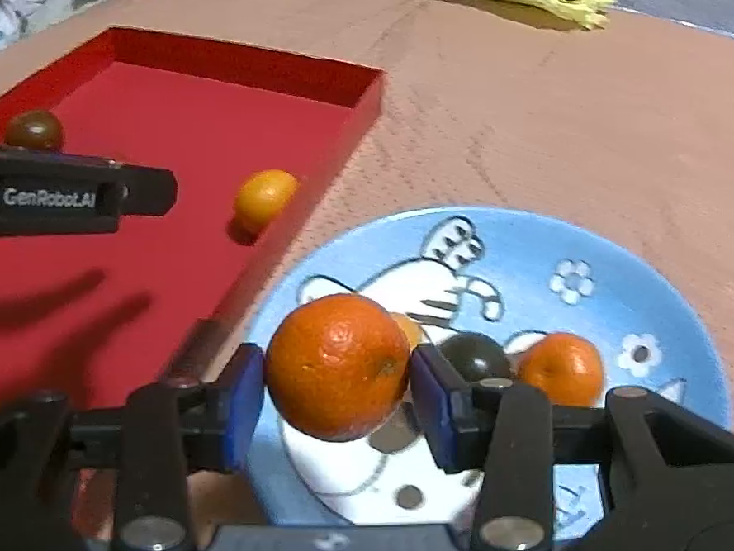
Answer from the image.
For a two-finger grasp, how wide is the bigger mandarin at 335,361?

The span of the bigger mandarin at 335,361 from edge to edge is 3.3 cm.

Can you estimate how far the red tray at 87,320 is from the bigger mandarin at 335,361?

The real-world distance between the bigger mandarin at 335,361 and the red tray at 87,320 is approximately 19.0 cm.

what depth is the bigger mandarin at 335,361 at

The photo places the bigger mandarin at 335,361 at a depth of 13.3 cm.

